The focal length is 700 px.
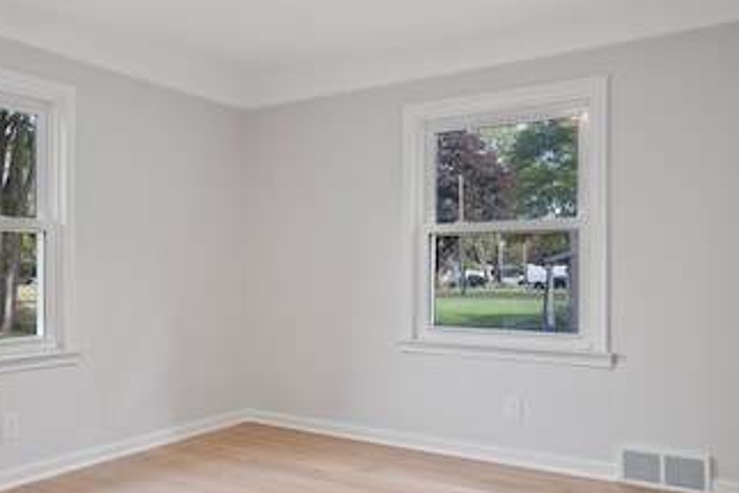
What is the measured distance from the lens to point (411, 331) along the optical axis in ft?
15.2

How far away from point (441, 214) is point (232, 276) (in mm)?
1618

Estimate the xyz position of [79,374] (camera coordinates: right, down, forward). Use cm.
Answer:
(-171, 76, 392)

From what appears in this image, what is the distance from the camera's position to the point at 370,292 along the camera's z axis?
15.6 ft

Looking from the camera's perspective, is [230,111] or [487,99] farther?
[230,111]

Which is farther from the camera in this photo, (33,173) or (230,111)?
(230,111)

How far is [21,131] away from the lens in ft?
12.3

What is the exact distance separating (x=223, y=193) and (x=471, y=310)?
1.96m

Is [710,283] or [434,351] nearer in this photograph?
[710,283]

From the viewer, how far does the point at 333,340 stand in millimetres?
4877

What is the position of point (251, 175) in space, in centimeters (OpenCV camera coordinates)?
(-91, -53, 528)

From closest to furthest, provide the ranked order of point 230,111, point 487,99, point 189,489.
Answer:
point 189,489, point 487,99, point 230,111

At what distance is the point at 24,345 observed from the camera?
3705 millimetres

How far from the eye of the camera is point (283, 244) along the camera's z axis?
510cm

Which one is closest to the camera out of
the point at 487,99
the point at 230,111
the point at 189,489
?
the point at 189,489

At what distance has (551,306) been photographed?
4.29 m

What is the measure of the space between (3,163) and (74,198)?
0.43 meters

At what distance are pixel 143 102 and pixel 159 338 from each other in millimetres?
1544

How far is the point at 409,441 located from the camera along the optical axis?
457 cm

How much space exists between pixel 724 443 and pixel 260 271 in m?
3.06

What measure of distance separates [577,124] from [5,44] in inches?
126

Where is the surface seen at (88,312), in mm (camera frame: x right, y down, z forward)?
(-1682, 397, 4006)

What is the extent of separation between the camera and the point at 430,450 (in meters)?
4.49
